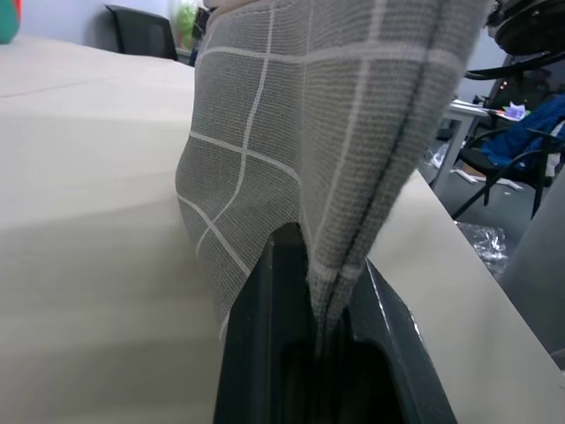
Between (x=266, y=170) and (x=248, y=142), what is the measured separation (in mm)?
15

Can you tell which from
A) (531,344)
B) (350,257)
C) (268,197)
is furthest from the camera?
(531,344)

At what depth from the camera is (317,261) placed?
0.200ft

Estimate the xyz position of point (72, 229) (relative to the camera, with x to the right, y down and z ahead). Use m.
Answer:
(-0.108, 0.008, 0.178)

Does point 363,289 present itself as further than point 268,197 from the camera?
No

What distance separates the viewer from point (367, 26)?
0.195 feet

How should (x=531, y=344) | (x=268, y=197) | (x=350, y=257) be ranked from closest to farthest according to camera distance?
(x=350, y=257), (x=268, y=197), (x=531, y=344)

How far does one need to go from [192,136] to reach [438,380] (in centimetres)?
13.9

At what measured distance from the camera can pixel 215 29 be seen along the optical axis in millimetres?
152

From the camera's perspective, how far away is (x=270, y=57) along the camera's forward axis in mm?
118

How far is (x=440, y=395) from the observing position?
54mm

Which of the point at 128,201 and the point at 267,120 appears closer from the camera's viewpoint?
the point at 267,120

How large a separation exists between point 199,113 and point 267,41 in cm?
5.1

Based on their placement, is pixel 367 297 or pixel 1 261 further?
pixel 1 261

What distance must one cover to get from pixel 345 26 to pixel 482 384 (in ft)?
0.511

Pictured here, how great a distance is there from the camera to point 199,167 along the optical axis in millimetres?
152

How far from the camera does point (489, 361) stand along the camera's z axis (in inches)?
6.31

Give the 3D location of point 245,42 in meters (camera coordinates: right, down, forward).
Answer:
(-0.014, -0.063, 0.129)

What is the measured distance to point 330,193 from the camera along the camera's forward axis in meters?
0.060

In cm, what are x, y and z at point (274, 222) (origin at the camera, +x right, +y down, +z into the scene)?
(-0.3, 0.3, 10.5)

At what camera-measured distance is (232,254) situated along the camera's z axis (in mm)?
115

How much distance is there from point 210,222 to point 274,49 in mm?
66
